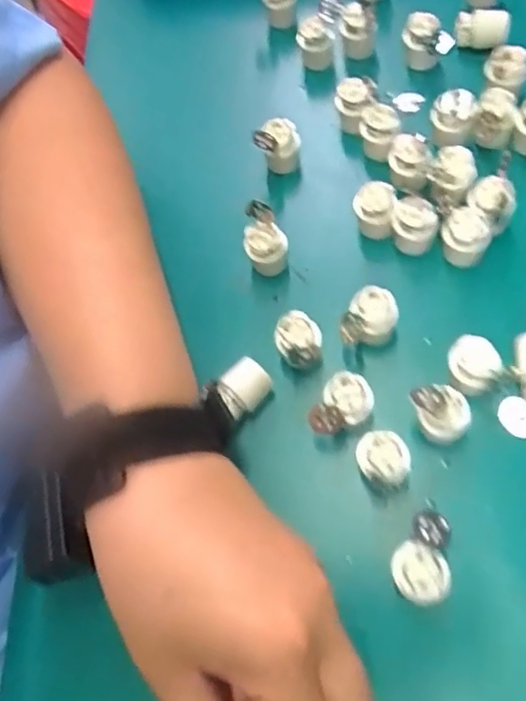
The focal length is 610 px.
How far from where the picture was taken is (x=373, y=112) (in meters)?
0.332

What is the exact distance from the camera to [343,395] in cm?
27.5

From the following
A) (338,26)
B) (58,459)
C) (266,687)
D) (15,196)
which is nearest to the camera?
(266,687)

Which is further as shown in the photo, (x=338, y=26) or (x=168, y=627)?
(x=338, y=26)

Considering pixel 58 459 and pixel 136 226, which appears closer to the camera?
pixel 58 459

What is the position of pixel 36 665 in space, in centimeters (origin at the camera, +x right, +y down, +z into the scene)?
(-10.3, 14.3, 28.8)

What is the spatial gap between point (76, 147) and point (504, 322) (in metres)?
0.228

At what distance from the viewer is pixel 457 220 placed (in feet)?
0.974

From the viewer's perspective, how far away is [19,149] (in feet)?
0.887

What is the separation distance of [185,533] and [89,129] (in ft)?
0.650

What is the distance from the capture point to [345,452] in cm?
30.6

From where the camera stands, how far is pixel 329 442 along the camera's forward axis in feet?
1.007

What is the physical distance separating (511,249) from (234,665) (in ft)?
0.761

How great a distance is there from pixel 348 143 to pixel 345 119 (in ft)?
0.047

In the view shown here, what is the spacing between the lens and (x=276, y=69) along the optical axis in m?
0.403

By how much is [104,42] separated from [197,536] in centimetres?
44.2

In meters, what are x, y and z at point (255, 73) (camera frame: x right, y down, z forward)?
(-0.005, -0.197, 0.421)

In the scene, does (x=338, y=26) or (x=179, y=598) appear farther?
(x=338, y=26)

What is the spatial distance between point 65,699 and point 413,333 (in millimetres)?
240

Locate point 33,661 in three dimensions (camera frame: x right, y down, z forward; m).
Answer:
(-0.105, 0.141, 0.288)

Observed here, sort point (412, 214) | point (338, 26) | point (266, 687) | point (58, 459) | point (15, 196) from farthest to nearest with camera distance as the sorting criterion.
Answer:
point (338, 26), point (412, 214), point (15, 196), point (58, 459), point (266, 687)

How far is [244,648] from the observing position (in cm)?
19.9

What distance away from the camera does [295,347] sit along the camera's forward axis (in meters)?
0.285
